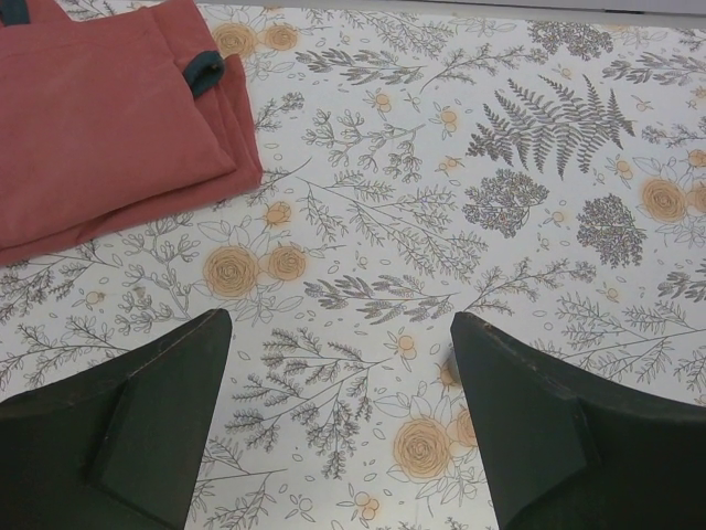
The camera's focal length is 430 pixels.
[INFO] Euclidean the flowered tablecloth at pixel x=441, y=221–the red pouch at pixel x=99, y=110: 265mm
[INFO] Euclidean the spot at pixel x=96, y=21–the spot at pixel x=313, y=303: 285mm
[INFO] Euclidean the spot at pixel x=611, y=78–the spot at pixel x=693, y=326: 227mm
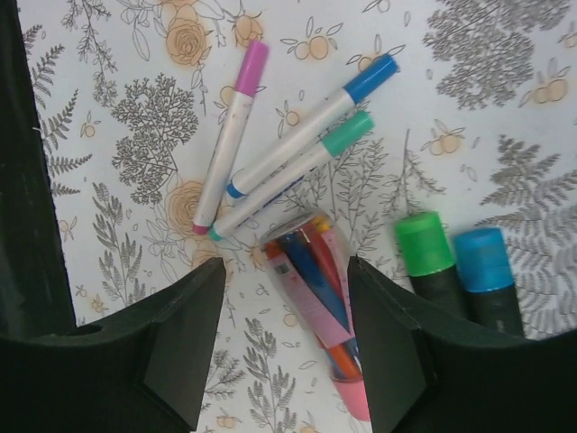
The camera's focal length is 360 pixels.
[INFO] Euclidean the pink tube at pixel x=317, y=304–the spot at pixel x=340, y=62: 139mm
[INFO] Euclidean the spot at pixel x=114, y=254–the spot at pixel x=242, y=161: 119mm
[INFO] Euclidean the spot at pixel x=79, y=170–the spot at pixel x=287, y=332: 184mm
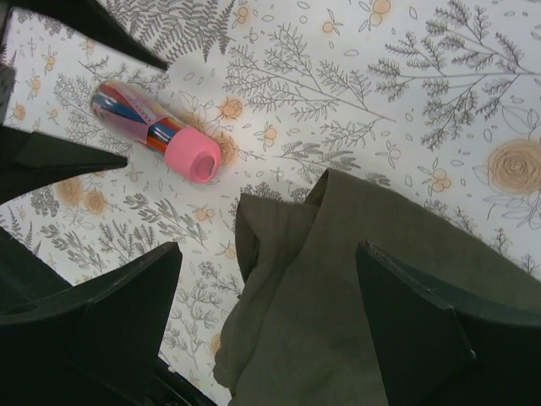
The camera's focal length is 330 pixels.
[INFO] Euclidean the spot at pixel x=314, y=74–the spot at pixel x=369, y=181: 100mm
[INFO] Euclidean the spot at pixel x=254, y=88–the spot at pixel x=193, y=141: 73mm
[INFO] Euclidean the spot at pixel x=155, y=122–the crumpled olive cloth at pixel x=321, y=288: 200mm
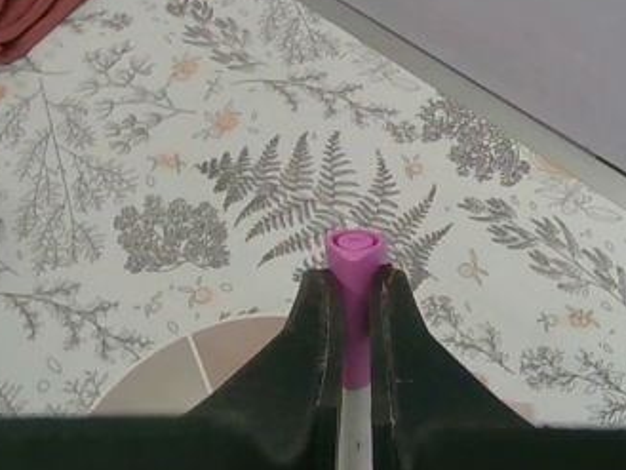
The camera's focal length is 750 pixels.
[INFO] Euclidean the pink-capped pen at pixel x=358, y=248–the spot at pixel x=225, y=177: 324mm
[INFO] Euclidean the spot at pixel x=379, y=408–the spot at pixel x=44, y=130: 452mm
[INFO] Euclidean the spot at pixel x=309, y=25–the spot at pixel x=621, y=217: 246mm
